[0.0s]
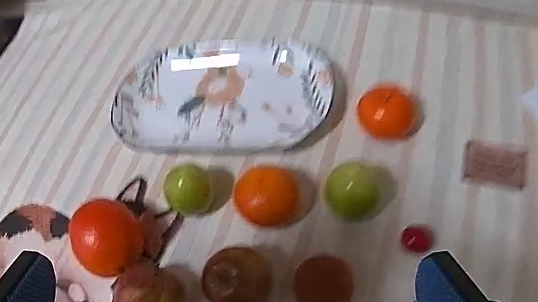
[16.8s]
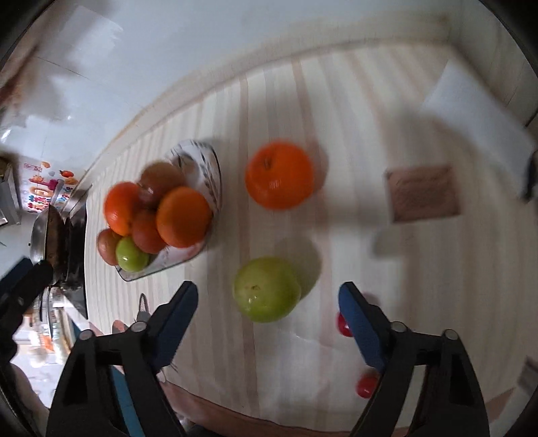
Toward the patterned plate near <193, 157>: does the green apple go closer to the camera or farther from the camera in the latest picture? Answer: farther
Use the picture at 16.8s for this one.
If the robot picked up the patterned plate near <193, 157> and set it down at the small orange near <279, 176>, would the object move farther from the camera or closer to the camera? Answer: closer
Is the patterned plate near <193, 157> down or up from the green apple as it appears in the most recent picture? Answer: up
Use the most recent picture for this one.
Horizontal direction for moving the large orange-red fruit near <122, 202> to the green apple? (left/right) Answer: right
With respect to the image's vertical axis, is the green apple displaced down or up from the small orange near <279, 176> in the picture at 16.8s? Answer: down
